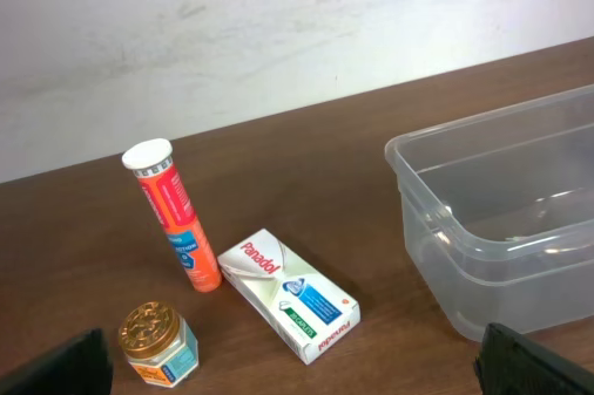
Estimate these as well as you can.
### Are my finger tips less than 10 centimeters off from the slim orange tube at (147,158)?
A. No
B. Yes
A

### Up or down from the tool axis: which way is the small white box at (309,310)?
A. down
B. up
A

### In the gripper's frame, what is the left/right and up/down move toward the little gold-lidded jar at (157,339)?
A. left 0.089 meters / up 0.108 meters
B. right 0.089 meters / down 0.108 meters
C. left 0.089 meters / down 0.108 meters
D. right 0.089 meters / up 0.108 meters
C

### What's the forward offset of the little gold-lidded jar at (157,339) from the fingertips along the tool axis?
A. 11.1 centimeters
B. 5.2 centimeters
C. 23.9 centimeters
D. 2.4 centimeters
A

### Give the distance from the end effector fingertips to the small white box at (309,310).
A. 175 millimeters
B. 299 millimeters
A

